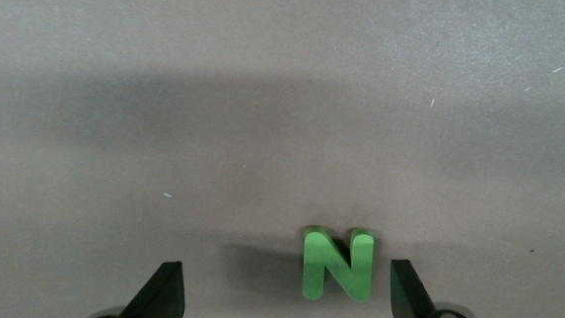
How far is the green letter at 321,255 from me, looking through this camera?
Options: 5 cm | 16 cm | 9 cm
16 cm
Checking alignment with the green letter at 321,255: does the arm go left or right?
Options: right | left
right
